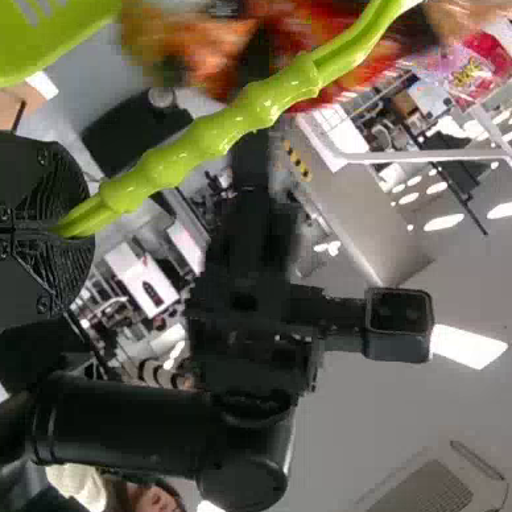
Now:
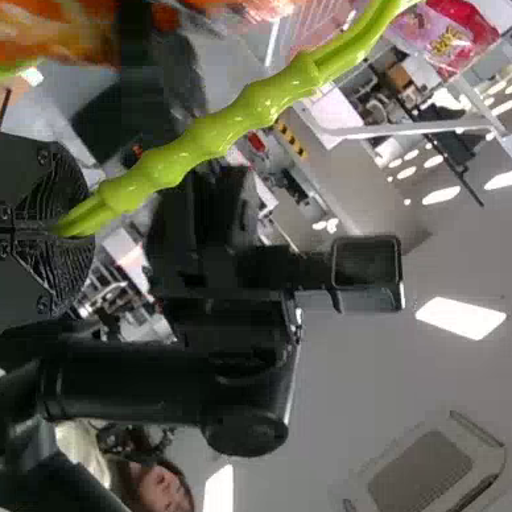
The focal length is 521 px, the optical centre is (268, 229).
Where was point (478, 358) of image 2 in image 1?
[480, 388]
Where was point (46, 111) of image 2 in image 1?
[58, 124]
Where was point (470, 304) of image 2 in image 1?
[472, 332]
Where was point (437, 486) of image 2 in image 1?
out of view
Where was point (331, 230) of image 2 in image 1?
[333, 252]
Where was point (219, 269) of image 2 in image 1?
[259, 291]
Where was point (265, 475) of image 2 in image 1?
hidden
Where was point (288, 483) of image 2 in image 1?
[282, 509]
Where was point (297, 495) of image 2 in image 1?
out of view
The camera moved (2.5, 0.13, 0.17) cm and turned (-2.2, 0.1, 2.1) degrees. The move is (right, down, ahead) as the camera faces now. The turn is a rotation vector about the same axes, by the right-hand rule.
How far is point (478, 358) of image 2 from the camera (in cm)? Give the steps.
In image 1: (480, 388)
Lens distortion: small
Without the rotation = (480, 388) rotated by (2.2, -0.1, -2.1) degrees = (482, 359)
Parallax in x = 482 - 478 = 4 px, too small to triangulate
Depth by eye: about 321.3 cm
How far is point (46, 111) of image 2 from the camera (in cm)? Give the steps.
In image 1: (58, 124)
Lens distortion: small
Without the rotation = (58, 124) rotated by (2.2, -0.1, -2.1) degrees = (51, 111)
Parallax in x = 51 - 46 = 5 px, too small to triangulate
Depth by eye: about 252.3 cm
